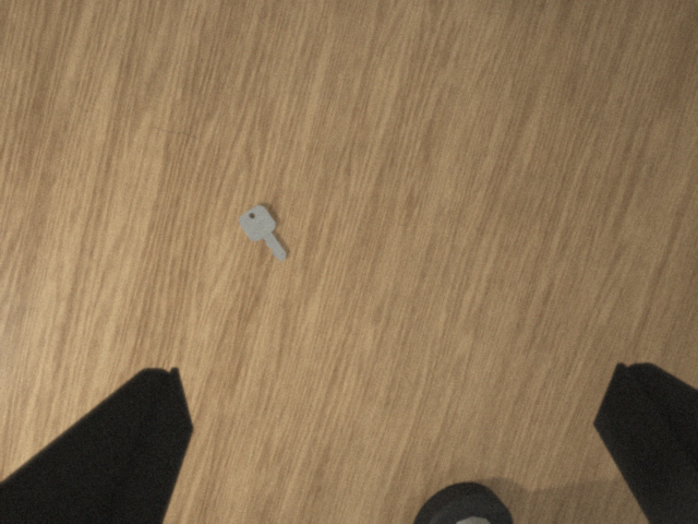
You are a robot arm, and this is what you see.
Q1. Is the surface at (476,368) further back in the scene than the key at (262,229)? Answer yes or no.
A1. yes

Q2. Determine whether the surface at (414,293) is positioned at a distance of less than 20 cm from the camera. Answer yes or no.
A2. no

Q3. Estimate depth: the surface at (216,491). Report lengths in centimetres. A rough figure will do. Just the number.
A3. 35

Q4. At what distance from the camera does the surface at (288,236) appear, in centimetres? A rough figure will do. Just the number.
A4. 33

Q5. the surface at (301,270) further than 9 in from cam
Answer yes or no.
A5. yes

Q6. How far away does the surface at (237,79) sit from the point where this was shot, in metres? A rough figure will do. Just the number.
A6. 0.31

